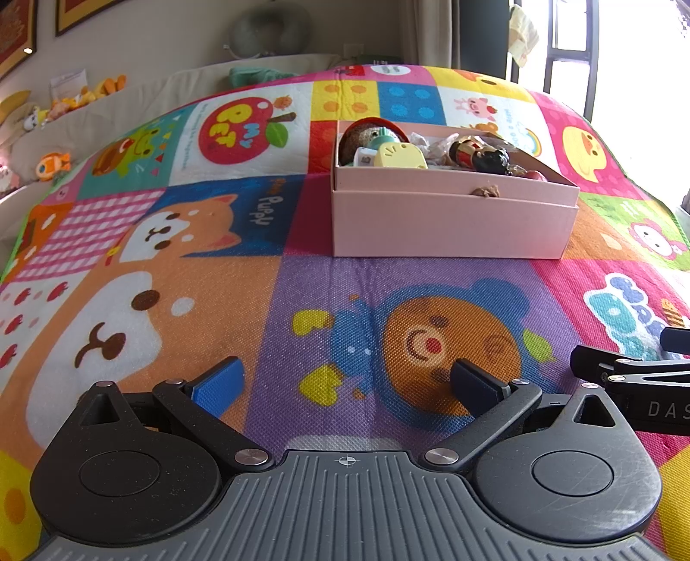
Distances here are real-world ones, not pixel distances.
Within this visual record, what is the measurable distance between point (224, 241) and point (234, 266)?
4.2 centimetres

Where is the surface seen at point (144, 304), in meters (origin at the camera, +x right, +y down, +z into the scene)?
(-0.139, 0.013, 0.191)

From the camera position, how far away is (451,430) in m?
0.13

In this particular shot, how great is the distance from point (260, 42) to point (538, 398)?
1322 mm

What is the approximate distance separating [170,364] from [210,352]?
2.5 cm

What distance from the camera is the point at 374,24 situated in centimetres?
97.8

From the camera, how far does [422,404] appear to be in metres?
0.14

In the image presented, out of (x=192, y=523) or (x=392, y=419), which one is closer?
(x=192, y=523)

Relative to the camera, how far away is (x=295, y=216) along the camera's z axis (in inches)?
11.45

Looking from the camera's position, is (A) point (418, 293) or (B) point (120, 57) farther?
(B) point (120, 57)

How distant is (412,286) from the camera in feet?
0.69

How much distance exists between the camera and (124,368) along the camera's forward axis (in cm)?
14.9

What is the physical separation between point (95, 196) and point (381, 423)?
52.0cm

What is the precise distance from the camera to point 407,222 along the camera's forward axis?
0.22m

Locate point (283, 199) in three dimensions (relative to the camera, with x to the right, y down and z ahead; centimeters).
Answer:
(-6.5, -8.9, 32.4)

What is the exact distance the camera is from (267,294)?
0.20 meters

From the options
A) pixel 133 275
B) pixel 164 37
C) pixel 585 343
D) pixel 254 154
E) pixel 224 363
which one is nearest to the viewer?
pixel 224 363

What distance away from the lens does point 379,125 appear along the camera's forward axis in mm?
316

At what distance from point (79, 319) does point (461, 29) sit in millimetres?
1134

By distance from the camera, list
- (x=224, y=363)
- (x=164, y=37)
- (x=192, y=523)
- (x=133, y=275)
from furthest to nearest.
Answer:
(x=164, y=37), (x=133, y=275), (x=224, y=363), (x=192, y=523)

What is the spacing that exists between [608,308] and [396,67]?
510mm

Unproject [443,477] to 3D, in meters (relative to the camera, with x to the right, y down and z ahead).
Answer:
(0.020, 0.038, 0.054)

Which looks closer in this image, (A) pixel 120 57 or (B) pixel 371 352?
(B) pixel 371 352
